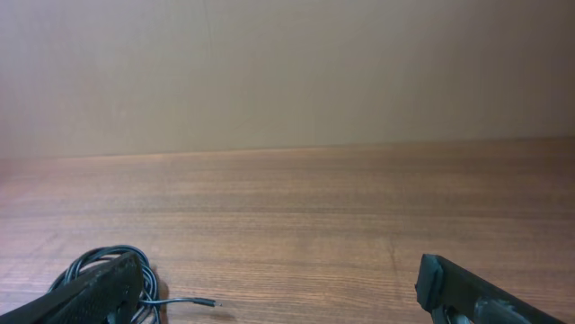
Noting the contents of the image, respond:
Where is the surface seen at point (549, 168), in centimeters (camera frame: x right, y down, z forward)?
(43.0, 1.2, 46.9)

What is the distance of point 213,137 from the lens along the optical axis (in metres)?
0.654

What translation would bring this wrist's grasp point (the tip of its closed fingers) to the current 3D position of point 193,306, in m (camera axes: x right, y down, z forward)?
(-0.094, 0.115, 0.204)

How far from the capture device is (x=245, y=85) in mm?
591

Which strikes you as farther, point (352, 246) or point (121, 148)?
point (121, 148)

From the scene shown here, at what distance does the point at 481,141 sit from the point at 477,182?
0.561 feet

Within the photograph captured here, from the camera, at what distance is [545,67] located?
0.519 meters

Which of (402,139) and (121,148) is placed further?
(121,148)

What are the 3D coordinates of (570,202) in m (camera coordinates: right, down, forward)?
(0.387, 0.055, 0.391)

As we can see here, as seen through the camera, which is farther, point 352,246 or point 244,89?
point 244,89

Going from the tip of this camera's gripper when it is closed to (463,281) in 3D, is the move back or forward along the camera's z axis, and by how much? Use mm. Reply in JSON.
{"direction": "back", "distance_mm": 20}

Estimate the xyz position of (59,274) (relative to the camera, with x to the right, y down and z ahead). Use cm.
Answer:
(-28.0, 14.0, 35.9)

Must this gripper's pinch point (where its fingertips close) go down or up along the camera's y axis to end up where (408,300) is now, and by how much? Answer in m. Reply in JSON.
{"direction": "down", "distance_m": 0.101}

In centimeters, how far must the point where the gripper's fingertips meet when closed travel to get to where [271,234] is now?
30.1

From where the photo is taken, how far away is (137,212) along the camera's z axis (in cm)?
46.8

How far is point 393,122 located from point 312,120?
16.7 cm

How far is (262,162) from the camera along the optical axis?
1.928 feet

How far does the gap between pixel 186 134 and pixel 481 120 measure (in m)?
0.618

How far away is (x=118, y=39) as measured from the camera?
1.884 feet

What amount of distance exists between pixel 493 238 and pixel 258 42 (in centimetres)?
48.1

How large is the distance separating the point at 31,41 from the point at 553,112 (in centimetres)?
104.7

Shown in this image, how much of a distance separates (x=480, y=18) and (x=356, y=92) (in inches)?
9.28

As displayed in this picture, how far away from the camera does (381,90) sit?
0.568 m

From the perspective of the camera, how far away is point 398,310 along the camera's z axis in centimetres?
27.4

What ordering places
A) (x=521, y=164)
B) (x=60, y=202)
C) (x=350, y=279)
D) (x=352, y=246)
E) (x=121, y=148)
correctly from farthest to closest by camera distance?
(x=121, y=148)
(x=60, y=202)
(x=521, y=164)
(x=352, y=246)
(x=350, y=279)

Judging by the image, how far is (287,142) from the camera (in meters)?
0.640

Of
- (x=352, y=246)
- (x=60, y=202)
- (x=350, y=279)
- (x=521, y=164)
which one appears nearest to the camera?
(x=350, y=279)
